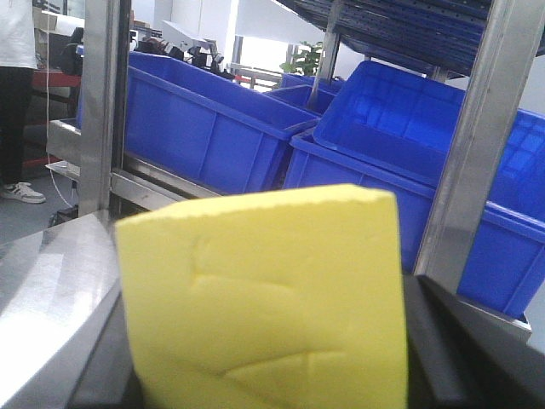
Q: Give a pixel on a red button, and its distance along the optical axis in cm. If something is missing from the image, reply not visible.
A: not visible
Q: Find a yellow foam block and give the pixel. If something is missing from the image, reply not visible.
A: (x=264, y=282)
Q: Which object has the greater depth, the surface at (x=12, y=273) or the surface at (x=315, y=203)?
A: The surface at (x=12, y=273)
